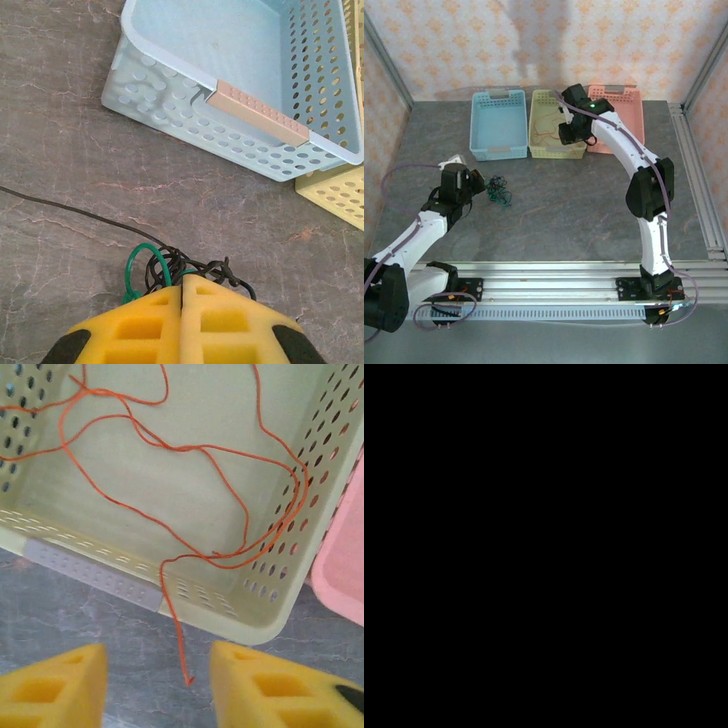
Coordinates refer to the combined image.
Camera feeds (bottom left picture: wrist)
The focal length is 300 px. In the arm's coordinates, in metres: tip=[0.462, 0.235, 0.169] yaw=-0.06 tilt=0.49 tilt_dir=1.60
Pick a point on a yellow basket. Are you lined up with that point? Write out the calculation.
Yellow basket: at (100, 573)
Spot straight below the gripper: (162, 614)
Gap right in the image ~ -0.032 m
Gap up in the image ~ 0.022 m
Image right, in the arm's axes = (cos(yaw), sin(yaw)) = (cos(-0.06), sin(-0.06)) = (0.998, -0.060)
Image up, in the arm's axes = (-sin(yaw), cos(yaw)) = (0.060, 0.998)
Move = gap right * image right + gap up * image up = -0.032 * (0.998, -0.060) + 0.022 * (0.060, 0.998) = (-0.031, 0.024) m
Goal = tip + move = (0.462, 0.235) + (-0.031, 0.024) = (0.431, 0.259) m
Length of the move = sqrt((-0.031)**2 + 0.024**2) = 0.039 m
Lined up (within 0.02 m)? 0.039 >= 0.02, so no
